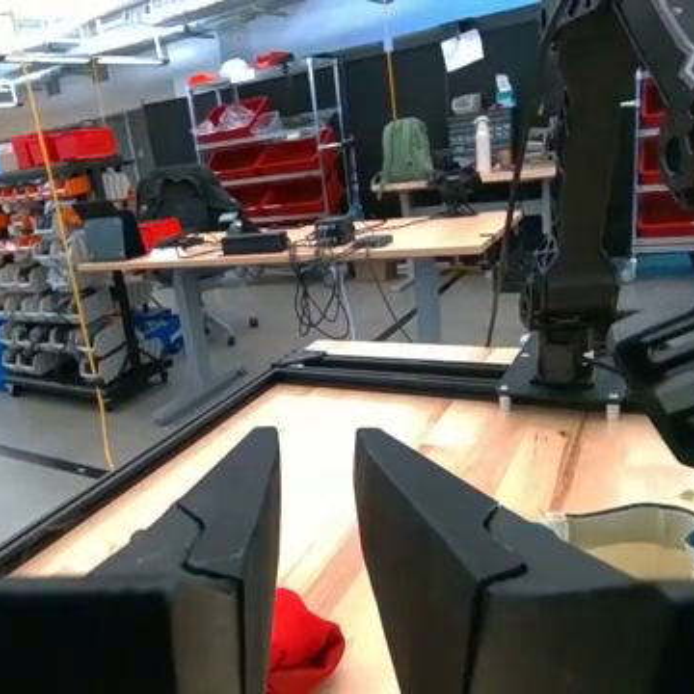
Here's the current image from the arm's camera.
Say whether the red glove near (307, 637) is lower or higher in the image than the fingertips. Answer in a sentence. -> The red glove near (307, 637) is lower in the image.
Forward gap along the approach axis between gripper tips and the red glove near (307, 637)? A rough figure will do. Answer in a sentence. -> The forward distance from the fingertips along the gripper's pointing direction to the red glove near (307, 637) is 19 cm.
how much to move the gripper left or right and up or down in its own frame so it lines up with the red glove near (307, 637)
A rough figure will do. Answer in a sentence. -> In the tool frame, pointing the fingers straight at the red glove near (307, 637) calls for a shift of 2 cm to the right and 23 cm down.
